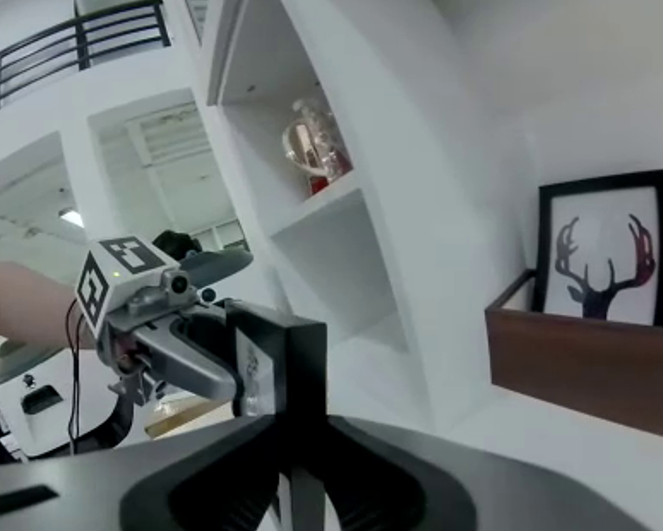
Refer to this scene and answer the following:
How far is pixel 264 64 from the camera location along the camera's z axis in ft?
1.07

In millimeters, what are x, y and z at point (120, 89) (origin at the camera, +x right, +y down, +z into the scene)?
(-1462, -1317, 1346)

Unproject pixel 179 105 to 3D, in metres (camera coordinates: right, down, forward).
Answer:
(-1.178, -1.315, 1.720)

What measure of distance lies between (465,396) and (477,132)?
280 millimetres

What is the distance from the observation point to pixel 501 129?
284mm

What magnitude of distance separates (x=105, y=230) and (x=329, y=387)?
1780 mm

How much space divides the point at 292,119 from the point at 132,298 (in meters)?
0.39

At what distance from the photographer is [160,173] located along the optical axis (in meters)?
2.71

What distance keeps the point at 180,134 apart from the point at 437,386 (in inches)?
123.97

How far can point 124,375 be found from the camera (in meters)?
0.18

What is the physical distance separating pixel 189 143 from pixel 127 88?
4.041 ft

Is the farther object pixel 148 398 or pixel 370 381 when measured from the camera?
pixel 370 381

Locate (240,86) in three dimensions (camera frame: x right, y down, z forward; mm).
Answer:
(-137, -287, 358)

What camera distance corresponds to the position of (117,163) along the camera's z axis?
6.870 feet

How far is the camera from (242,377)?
0.16 m

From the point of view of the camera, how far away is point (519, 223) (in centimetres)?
29.5

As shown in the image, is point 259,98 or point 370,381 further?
point 259,98

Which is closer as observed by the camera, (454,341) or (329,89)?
(329,89)

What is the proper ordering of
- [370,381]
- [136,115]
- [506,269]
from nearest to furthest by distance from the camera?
[506,269] → [370,381] → [136,115]

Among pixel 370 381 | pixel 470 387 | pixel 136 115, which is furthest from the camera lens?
pixel 136 115

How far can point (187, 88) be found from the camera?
62.41 inches

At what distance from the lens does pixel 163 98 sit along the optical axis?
155.5 cm

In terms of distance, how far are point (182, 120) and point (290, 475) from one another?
303.1 centimetres
